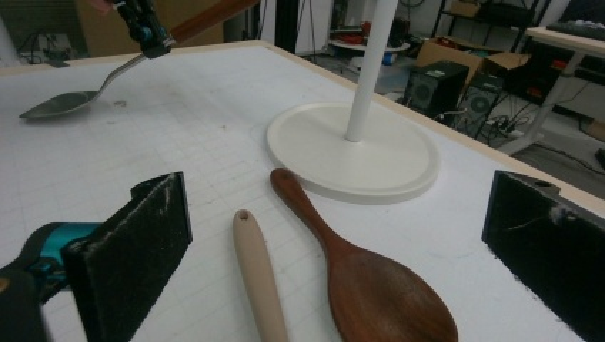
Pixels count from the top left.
Query: Estimate the camera's range to point x=12, y=138. Use millimeters. Roughly is fine. Answer in JSON.
Result: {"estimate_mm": 337}
Query: Estimate the camera's range to point x=304, y=328. Use millimeters. Roughly is fine. Answer in JSON.
Result: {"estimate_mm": 199}
Query: Estimate the camera's range to point x=294, y=298. Use millimeters. Roughly is fine. Answer in JSON.
Result: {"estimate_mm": 215}
Query: Estimate the camera's range to point x=414, y=96. Use millimeters. Roughly is fine. Answer in JSON.
Result: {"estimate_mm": 1627}
